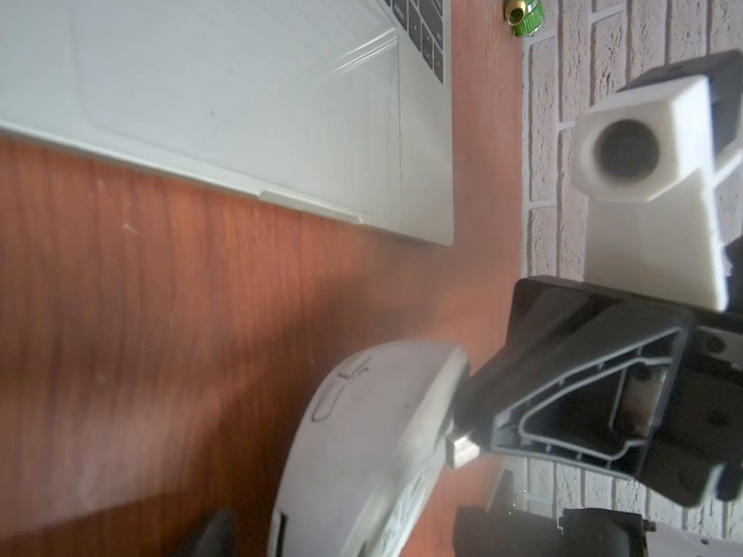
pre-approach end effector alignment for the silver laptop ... 0.021 m to the left and 0.096 m up
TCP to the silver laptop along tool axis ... 0.061 m
